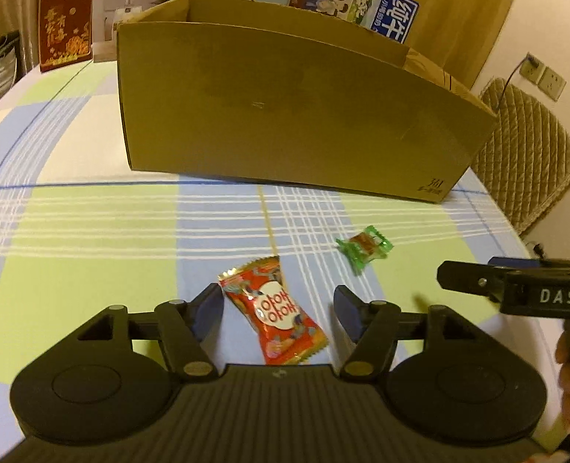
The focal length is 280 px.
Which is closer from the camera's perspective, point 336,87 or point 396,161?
point 336,87

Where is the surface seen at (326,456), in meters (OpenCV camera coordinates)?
(0.008, 0.040, 0.036)

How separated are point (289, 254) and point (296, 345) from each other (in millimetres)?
77

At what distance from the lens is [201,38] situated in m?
0.130

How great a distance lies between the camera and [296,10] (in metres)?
0.269

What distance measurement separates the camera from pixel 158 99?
0.524 ft

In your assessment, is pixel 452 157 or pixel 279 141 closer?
pixel 279 141

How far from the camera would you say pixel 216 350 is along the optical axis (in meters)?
0.144

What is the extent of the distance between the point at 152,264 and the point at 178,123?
10.2cm

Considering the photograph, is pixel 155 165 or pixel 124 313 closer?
pixel 124 313

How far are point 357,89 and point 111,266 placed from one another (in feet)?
0.683

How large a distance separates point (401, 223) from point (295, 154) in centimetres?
12.6

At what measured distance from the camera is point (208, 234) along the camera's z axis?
0.194 metres

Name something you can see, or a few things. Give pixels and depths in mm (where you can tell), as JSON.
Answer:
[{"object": "red snack packet", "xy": [273, 316], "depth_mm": 144}, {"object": "quilted chair", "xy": [525, 152]}, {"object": "red gift box", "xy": [65, 26]}]

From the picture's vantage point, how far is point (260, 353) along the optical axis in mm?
146

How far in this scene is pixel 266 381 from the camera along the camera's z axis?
0.058 m

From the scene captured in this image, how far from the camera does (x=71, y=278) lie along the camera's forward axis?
0.461 feet

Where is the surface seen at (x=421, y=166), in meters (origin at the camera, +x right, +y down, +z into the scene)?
(0.134, -0.063, 0.240)
